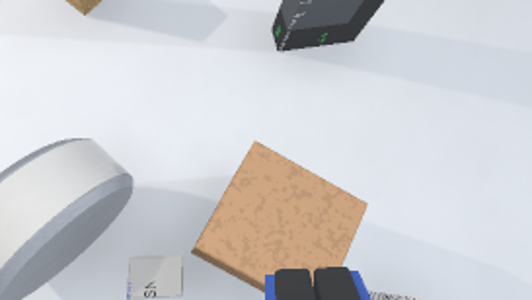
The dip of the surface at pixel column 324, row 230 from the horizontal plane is 0°.
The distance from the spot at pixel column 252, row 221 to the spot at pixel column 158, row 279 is 5.3 cm.
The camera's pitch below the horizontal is 71°.
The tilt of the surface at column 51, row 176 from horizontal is 24°.
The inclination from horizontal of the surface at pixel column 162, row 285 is 1°.
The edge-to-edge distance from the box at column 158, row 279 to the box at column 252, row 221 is 0.5 cm.
